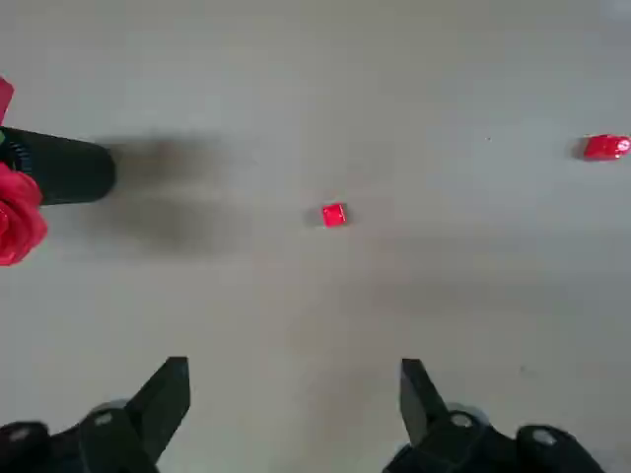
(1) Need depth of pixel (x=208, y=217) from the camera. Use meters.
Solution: About 0.631 meters
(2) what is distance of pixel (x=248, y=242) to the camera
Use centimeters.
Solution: About 63.7 centimeters
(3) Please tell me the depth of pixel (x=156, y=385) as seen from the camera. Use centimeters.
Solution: About 11.9 centimeters
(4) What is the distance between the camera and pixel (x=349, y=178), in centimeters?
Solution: About 62.1 centimeters
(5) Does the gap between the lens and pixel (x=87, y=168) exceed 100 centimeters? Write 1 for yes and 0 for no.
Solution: 0
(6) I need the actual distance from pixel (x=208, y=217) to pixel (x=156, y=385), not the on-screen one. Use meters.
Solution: About 0.535 meters
